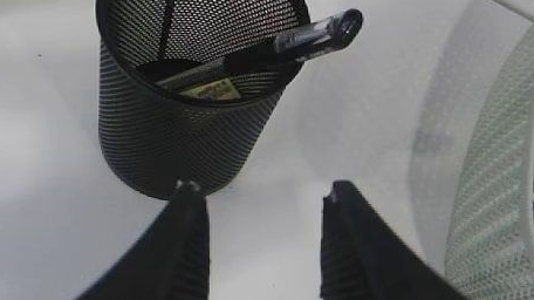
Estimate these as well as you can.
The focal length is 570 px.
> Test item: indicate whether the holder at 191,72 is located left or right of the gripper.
Left
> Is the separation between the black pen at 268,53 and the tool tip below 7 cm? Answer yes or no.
No
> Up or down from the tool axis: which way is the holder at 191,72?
Down
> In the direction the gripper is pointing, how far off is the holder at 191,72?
13.9 cm
